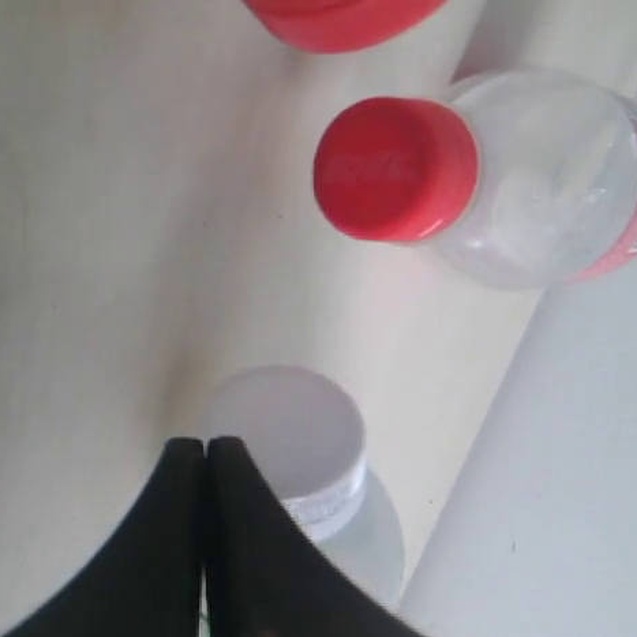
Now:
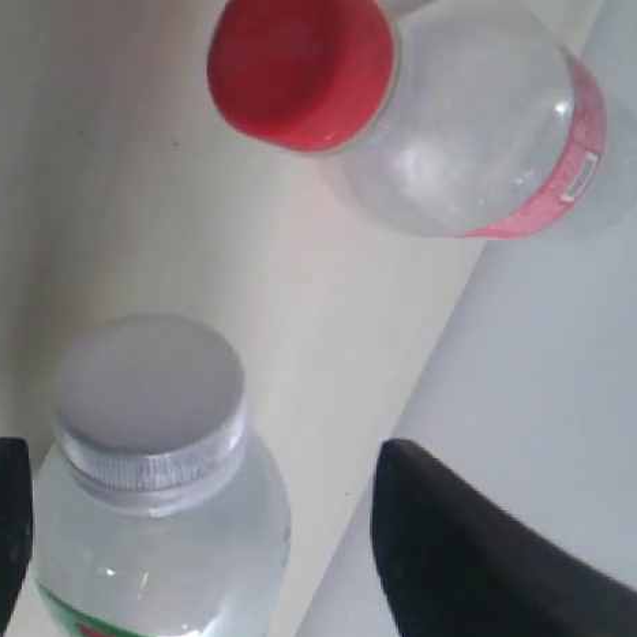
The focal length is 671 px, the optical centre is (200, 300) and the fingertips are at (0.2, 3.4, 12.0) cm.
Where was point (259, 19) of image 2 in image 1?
[359, 145]
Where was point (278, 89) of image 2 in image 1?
[380, 202]
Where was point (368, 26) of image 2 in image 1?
[458, 153]
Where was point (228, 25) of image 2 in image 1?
[329, 147]
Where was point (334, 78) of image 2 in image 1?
[429, 192]
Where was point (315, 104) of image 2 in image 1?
[413, 213]
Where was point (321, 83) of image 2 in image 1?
[417, 197]
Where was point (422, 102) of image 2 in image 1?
[497, 180]
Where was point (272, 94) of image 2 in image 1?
[374, 206]
